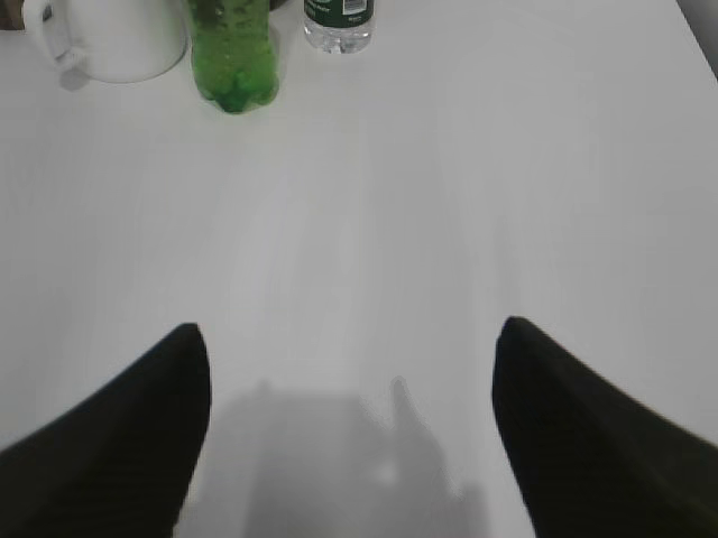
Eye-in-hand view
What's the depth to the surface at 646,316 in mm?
281
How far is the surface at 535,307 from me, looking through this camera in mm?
282
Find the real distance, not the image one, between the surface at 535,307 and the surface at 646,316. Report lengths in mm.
56
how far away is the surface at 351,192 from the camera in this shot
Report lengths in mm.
320
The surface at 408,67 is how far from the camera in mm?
389
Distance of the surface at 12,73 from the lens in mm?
363
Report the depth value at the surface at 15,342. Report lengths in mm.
256
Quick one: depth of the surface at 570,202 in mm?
323
